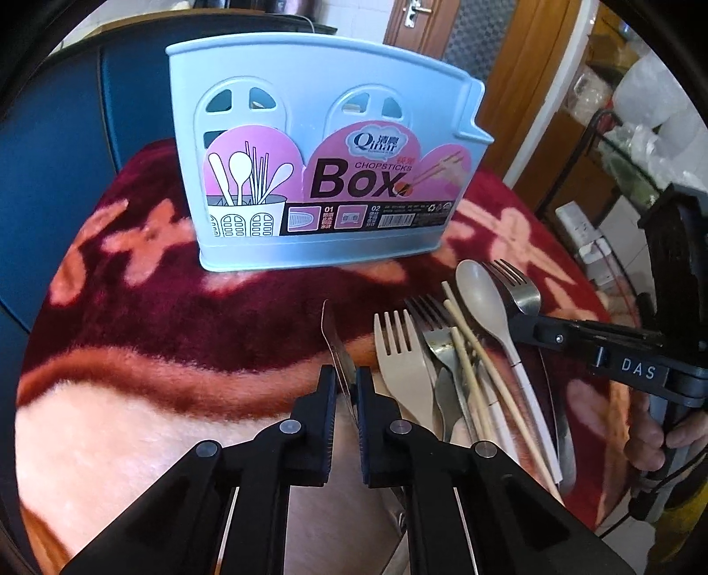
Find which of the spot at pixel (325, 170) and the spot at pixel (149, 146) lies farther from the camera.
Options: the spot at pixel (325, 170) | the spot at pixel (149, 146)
the spot at pixel (149, 146)
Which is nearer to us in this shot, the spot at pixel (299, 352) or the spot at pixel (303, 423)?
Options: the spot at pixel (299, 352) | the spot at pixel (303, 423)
the spot at pixel (303, 423)
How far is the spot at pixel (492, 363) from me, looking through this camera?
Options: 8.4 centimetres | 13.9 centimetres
13.9 centimetres
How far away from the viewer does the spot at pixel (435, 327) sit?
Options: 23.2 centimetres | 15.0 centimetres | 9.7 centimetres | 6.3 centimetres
15.0 centimetres
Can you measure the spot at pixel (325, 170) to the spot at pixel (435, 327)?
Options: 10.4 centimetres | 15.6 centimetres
10.4 centimetres
